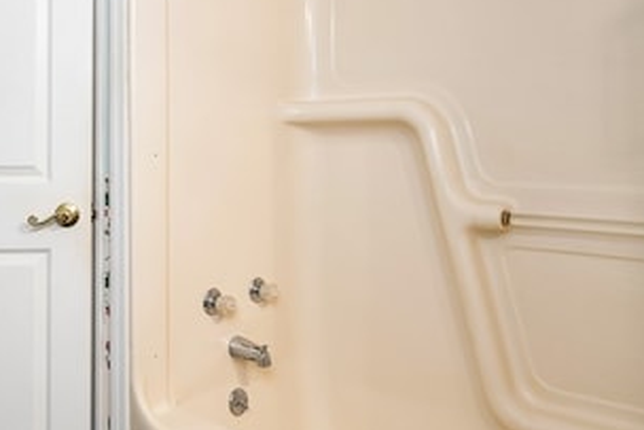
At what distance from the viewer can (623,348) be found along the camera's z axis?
69.7 inches

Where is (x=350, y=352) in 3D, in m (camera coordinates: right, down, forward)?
(0.08, 0.42, 2.17)

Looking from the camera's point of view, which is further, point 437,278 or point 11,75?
point 437,278

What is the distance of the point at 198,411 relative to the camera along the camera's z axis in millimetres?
1873

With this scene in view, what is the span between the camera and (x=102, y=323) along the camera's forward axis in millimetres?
1761

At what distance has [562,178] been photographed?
1811 millimetres

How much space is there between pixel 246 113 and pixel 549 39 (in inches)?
33.8

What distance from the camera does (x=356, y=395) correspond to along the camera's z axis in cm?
217

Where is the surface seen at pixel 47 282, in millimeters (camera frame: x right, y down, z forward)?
(-713, 174, 1723)

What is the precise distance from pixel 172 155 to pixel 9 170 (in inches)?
16.4

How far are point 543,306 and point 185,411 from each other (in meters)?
0.97

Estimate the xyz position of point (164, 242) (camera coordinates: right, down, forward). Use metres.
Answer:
(-0.42, 0.07, 1.76)

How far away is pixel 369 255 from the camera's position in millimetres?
2114

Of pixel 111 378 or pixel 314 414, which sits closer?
pixel 111 378

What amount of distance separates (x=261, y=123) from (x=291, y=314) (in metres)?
0.62

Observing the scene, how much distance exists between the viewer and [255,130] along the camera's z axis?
6.69 feet

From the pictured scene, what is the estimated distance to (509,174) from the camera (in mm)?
1878

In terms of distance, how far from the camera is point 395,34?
2.01 metres

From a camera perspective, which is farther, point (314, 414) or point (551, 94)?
point (314, 414)

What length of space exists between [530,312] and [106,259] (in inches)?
44.1

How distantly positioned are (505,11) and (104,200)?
118 centimetres
